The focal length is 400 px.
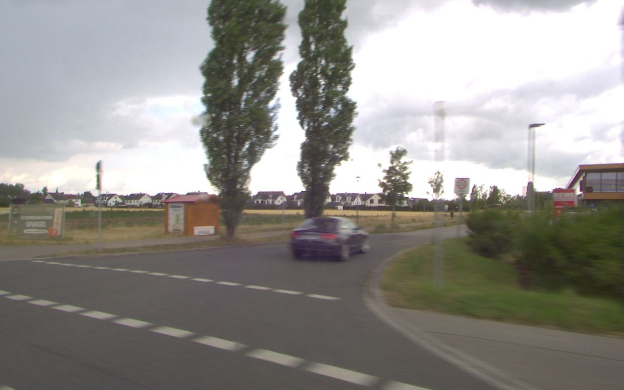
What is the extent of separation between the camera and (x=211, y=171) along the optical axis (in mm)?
17543

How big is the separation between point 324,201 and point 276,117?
7.21 meters

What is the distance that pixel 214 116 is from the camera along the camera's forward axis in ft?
59.6

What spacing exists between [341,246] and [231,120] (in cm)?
794

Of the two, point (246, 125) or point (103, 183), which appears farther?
point (246, 125)

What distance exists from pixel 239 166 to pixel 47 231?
1151 centimetres

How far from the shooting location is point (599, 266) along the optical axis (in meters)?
9.24

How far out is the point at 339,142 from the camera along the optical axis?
944 inches

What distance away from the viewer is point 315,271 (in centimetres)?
1084

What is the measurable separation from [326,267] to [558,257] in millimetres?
5741

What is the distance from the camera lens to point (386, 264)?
40.1 feet

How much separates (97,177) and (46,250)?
323cm

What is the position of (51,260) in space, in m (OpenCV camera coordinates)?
(-7.99, 1.93, 11.97)

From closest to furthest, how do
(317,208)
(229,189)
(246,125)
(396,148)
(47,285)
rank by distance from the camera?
(47,285) → (246,125) → (229,189) → (317,208) → (396,148)

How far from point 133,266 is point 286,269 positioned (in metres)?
4.18

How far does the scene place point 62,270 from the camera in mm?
9642

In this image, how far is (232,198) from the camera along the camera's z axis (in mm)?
17993

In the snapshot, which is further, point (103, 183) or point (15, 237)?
point (15, 237)

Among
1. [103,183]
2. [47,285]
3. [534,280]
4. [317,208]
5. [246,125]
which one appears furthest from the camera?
[317,208]

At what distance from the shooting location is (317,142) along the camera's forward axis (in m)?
23.2

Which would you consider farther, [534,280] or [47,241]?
[47,241]

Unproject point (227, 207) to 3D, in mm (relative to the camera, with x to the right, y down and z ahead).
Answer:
(-3886, 558, 18142)

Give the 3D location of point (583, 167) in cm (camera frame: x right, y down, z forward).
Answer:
(3884, -381, 5904)
